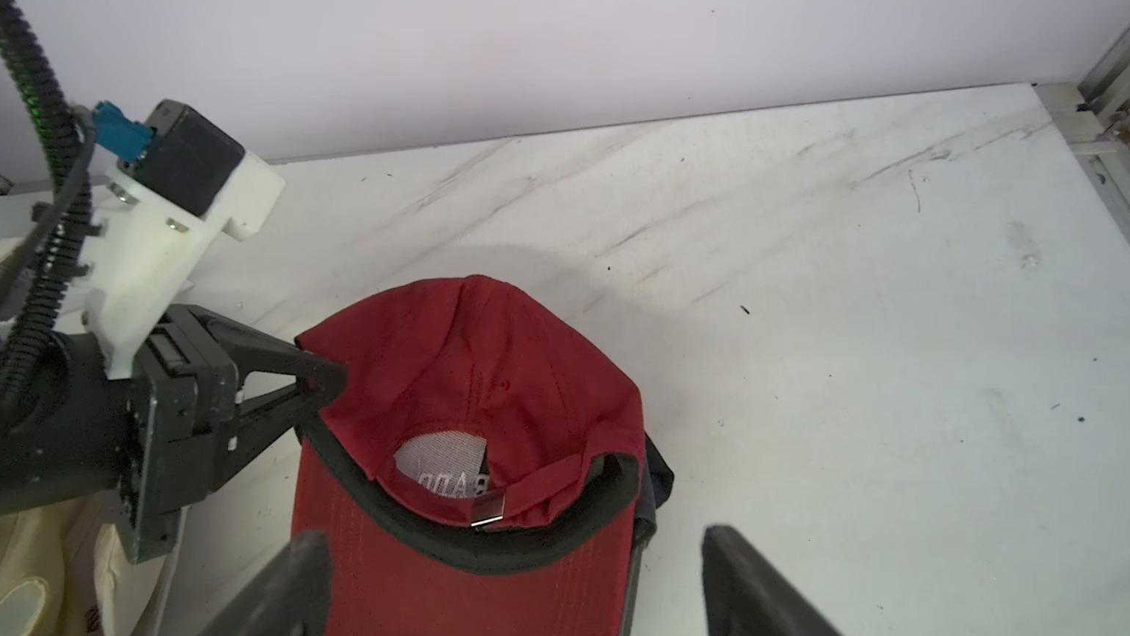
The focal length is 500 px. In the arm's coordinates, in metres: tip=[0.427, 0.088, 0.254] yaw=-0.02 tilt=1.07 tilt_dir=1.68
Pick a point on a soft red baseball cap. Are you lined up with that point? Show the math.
Soft red baseball cap: at (484, 378)
Spot straight below the gripper: (588, 598)
Error right in the image ≈ -0.060 m
Error up in the image ≈ 0.117 m
Image right, in the arm's axes = (cos(yaw), sin(yaw)) = (cos(-0.02), sin(-0.02)) = (1.000, -0.020)
Image up, in the arm's axes = (-sin(yaw), cos(yaw)) = (0.020, 1.000)
Move = error right · image right + error up · image up = -0.060 · (1.000, -0.020) + 0.117 · (0.020, 1.000) = (-0.058, 0.118) m
Target = tip + move = (0.427, 0.088) + (-0.058, 0.118) = (0.369, 0.206) m
Length of the move = √((-0.058)² + 0.118²) = 0.131 m
Lined up (within 0.02 m)? 0.131 ≥ 0.02, so no
